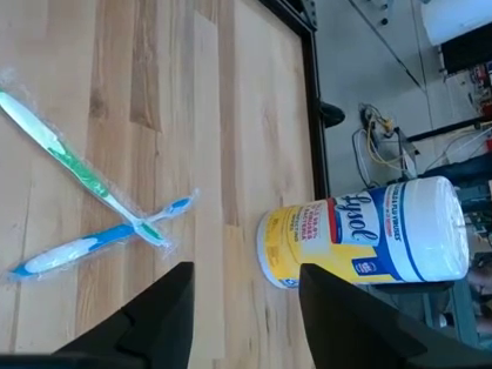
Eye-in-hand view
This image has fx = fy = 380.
The TCP must translate sideways to align with the green toothbrush seen at [59, 147], by 5.2 inches left.
In this image, the blue toothbrush seen at [100, 241] sits on the gripper's left.
Looking down the gripper's axis, the fingertips are behind the blue toothbrush seen at [100, 241] by 7.7 inches.
The approach-axis offset between the TCP and the green toothbrush seen at [59, 147] is 8.2 inches.
